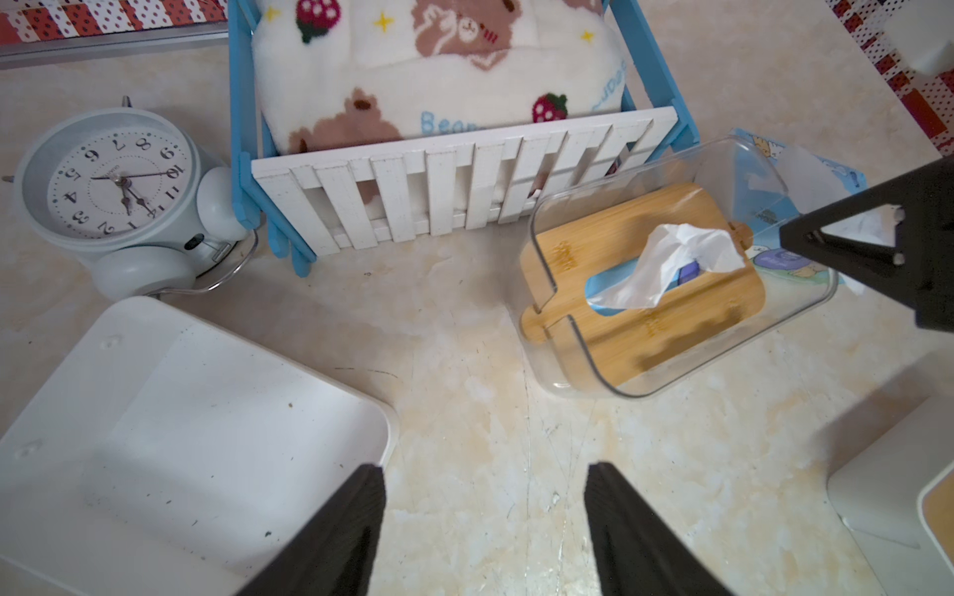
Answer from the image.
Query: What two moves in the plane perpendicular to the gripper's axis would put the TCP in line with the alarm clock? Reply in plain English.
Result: For the TCP to aim directly at the alarm clock, the required in-plane correction is 25.5 centimetres to the left and 5.0 centimetres up.
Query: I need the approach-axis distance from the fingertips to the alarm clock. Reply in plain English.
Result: Along the tool axis, the alarm clock sits beyond the tool tip by 17.4 centimetres.
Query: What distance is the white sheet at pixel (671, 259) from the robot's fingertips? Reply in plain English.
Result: The white sheet is located 19.0 centimetres from the end effector's fingertips.
